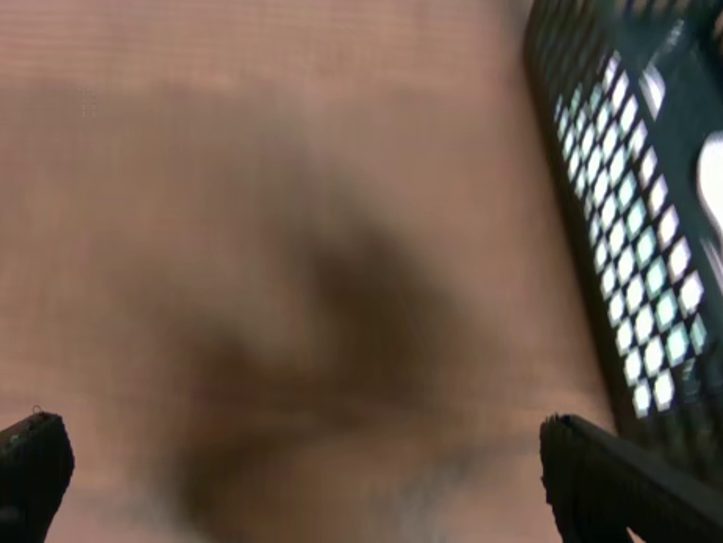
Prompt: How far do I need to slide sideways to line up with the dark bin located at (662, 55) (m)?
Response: 0.214 metres to the right, roughly.

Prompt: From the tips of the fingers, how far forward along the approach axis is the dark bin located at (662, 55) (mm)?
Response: 250 millimetres more.

